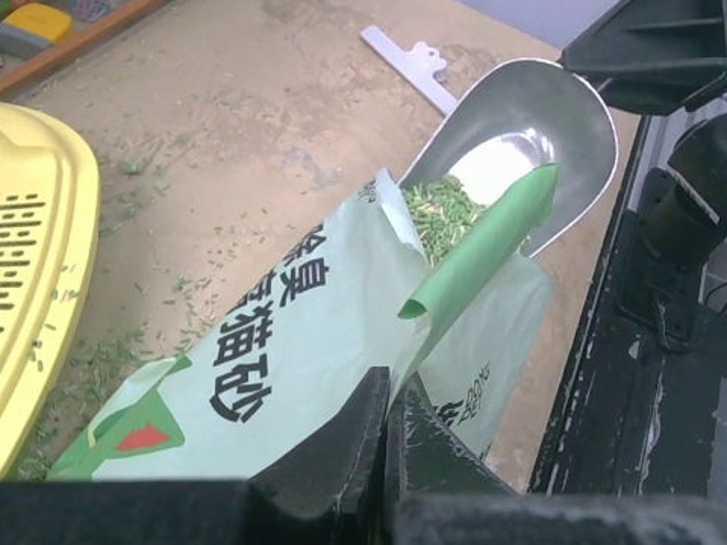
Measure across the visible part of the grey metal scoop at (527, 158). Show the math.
True size: about 8.0 cm
Endpoints: (456, 106), (591, 205)
Size in pixels = sqrt((591 - 456)^2 + (205 - 106)^2) = 167 px
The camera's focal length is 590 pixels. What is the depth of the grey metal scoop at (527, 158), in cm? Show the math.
Depth = focal length * true size / size in pixels = 590 * 8.0 / 167 = 28.3 cm
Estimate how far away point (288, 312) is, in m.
0.237
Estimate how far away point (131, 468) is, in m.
0.219
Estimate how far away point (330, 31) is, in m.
0.628
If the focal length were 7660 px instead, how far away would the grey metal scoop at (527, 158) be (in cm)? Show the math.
Depth = focal length * true size / size in pixels = 7660 * 8.0 / 167 = 366.9 cm
